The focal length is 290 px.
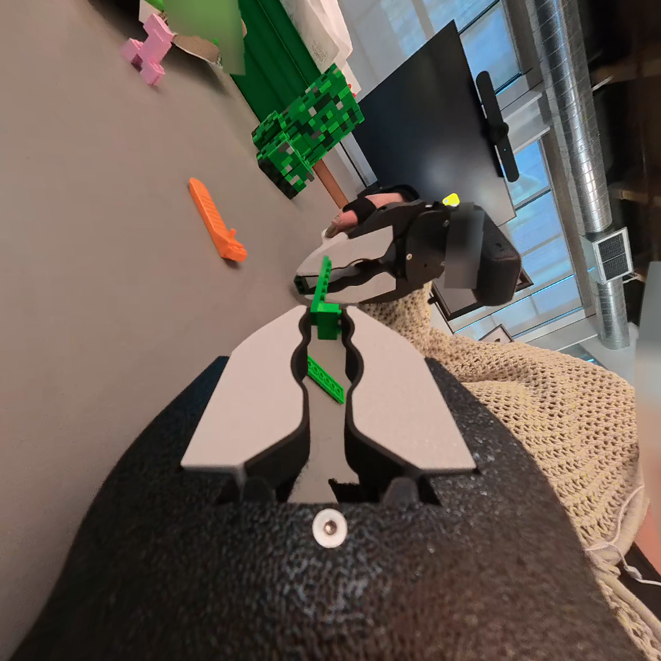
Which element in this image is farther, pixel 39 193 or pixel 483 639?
pixel 39 193

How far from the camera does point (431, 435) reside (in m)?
0.071

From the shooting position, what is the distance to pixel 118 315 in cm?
11.8

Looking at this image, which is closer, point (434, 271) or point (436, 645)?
point (436, 645)

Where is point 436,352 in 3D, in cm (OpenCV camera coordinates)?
(16.1, 3.4, 43.9)

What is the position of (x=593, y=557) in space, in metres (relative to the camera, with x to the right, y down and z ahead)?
(0.183, 0.158, 0.202)

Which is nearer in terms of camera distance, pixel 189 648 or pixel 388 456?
pixel 189 648

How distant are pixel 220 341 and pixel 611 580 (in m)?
0.299

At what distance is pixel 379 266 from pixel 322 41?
1.371ft

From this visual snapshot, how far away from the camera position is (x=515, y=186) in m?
3.859

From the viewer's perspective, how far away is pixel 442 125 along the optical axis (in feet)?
7.922

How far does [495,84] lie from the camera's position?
3304 millimetres

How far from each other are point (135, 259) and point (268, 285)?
113mm

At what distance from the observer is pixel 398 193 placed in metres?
0.284

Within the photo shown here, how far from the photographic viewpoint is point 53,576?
2.79 inches

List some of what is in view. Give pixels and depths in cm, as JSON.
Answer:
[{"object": "green brick", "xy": [326, 327], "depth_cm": 13.6}, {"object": "finished green pixel-pattern model", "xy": [306, 132], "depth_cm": 38.9}, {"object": "orange brick separator", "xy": [216, 222], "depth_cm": 20.8}, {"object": "pink model", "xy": [149, 48], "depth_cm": 22.1}, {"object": "knitted sleeve", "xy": [521, 413], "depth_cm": 29.4}, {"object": "long green plate", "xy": [322, 281], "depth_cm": 15.8}]

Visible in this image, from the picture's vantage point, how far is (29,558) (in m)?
0.069

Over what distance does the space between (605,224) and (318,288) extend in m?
4.772
